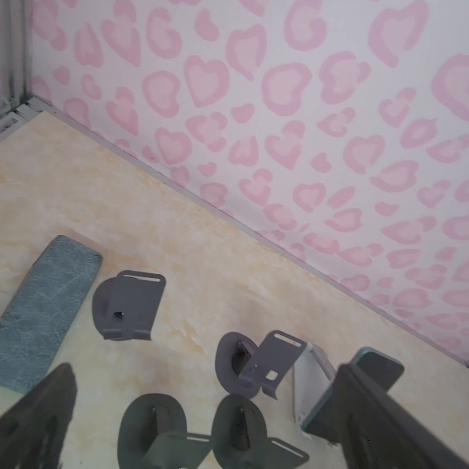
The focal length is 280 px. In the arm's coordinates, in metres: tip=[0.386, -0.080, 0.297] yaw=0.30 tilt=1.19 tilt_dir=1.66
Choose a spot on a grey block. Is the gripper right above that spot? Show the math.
Grey block: pixel (38, 322)
Spot straight below the gripper: (80, 431)
Gap right in the image ≈ -0.071 m
Gap up in the image ≈ 0.088 m
Image right, in the arm's axes = (cos(yaw), sin(yaw)) = (cos(0.30), sin(0.30)) = (0.955, 0.296)
Image up, in the arm's axes = (-sin(yaw), cos(yaw)) = (-0.296, 0.955)
Move = gap right × image right + gap up × image up = -0.071 × (0.955, 0.296) + 0.088 × (-0.296, 0.955) = (-0.094, 0.063) m
Target = tip + move = (0.386, -0.080) + (-0.094, 0.063) = (0.292, -0.017) m
Distance to move = √((-0.094)² + 0.063²) = 0.113 m
Lined up (within 0.02 m)? 0.113 ≥ 0.02, so no
